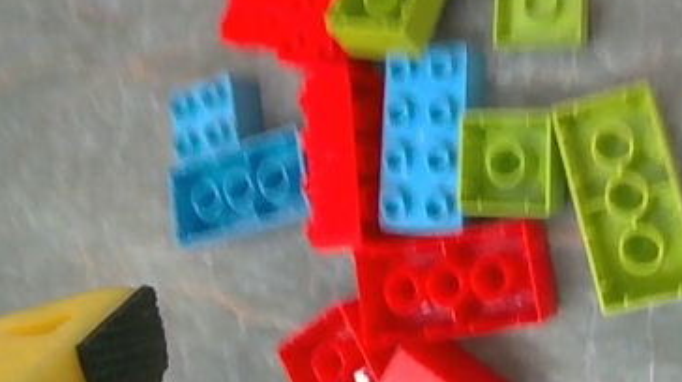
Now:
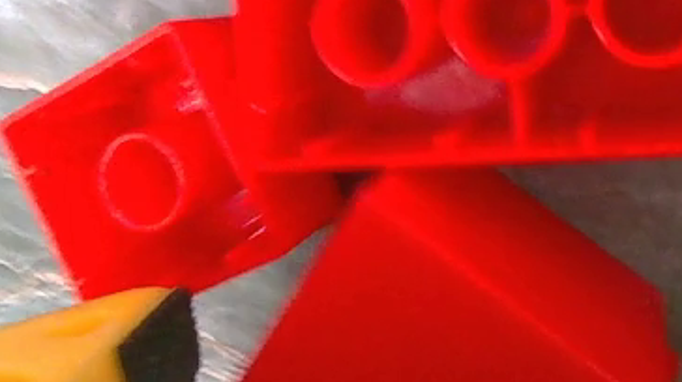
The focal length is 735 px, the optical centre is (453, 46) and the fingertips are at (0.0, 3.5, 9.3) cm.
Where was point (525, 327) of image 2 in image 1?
out of view
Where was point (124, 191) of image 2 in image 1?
[322, 369]
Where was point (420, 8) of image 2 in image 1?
[418, 283]
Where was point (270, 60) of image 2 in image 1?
[369, 304]
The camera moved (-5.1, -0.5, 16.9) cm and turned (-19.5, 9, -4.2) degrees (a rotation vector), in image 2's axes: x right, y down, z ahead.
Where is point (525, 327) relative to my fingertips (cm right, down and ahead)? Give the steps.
Same point in image 1: out of view, so can't triangulate
Depth ≈ 7.3 cm
Right of the camera = (x - centre x) * depth / focal length = (525 - 453) * 7.3 / 735 = 0.7 cm
Down from the camera = (y - centre y) * depth / focal length = (327 - 46) * 7.3 / 735 = 2.8 cm
Offset = (right, down, depth) - fingertips = (0.7, 2.8, 7.3) - (0.0, 3.5, 9.3) = (0.7, -0.7, -2.0) cm
Between the fingers? maybe
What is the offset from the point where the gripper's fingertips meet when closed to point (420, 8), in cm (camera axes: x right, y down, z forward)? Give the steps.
Same point in image 1: (418, 283)
Lens distortion: small
With the camera's turn undone = (418, 283) rotated by (19.5, -9, 4.2) degrees = (296, 20)
Shift in x = 296 - 420 = -124 px
Pixels from centre = 296 - 453 = -157 px
Depth = (focal length * move right - pixels from centre * move ahead) / shift = (735 * (-5.1) - (-157) * 16.9) / (-124) = (-3748.5 - (-2653.3)) / (-124) = -1095.2 / (-124) = 8.8 cm
Right of the camera = (x - centre x) * depth / focal length = (420 - 453) * 8.8 / 735 = -0.4 cm
Down from the camera = (y - centre y) * depth / focal length = (8 - 46) * 8.8 / 735 = -0.5 cm
Offset = (right, down, depth) - fingertips = (-0.4, -0.5, 8.8) - (0.0, 3.5, 9.3) = (-0.4, -4.0, -0.5) cm
Between the fingers? no
